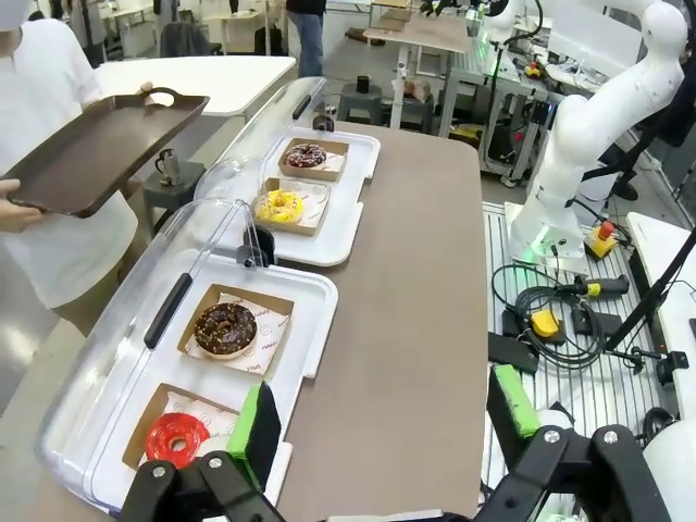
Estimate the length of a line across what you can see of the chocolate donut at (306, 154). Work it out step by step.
Real span ≈ 8.5 cm
Opposite edges: (287, 155), (325, 155)
Span in pixels = 325 - 287 = 38 px
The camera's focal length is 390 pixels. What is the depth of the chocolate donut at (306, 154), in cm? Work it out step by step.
Distance from the camera = focal length × real span / span in pixels = 390 × 8.5 / 38 = 87.2 cm
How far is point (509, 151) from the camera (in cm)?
247.6
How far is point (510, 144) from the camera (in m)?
2.488
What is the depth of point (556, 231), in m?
0.885
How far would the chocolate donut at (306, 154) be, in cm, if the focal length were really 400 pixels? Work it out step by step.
Distance from the camera = focal length × real span / span in pixels = 400 × 8.5 / 38 = 89.5 cm
